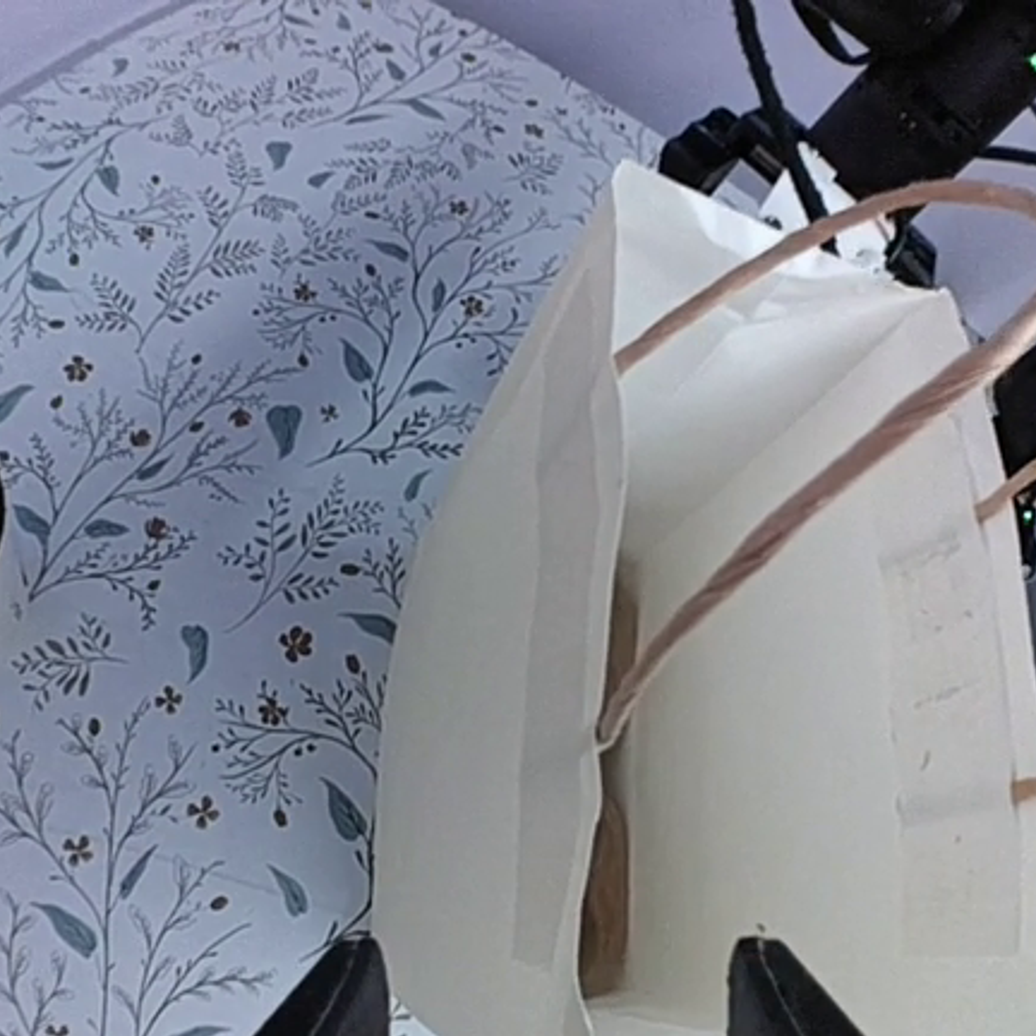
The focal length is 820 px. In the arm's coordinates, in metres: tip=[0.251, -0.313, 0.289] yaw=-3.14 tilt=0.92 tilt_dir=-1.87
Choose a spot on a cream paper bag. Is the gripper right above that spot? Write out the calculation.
Cream paper bag: at (828, 749)
Where the gripper would land: (331, 917)
Error right in the picture ≈ 0.124 m
Error up in the picture ≈ 0.054 m
Picture right, in the arm's axes = (cos(yaw), sin(yaw)) = (cos(-3.14), sin(-3.14)) = (-1.000, -0.002)
Picture up, in the arm's axes = (-sin(yaw), cos(yaw)) = (0.002, -1.000)
Move = error right · picture right + error up · picture up = 0.124 · (-1.000, -0.002) + 0.054 · (0.002, -1.000) = (-0.124, -0.054) m
New position = tip + move = (0.251, -0.313) + (-0.124, -0.054) = (0.127, -0.367) m
Distance to move = √((-0.124)² + (-0.054)²) = 0.135 m
Lined up (within 0.02 m)? 0.135 ≥ 0.02, so no
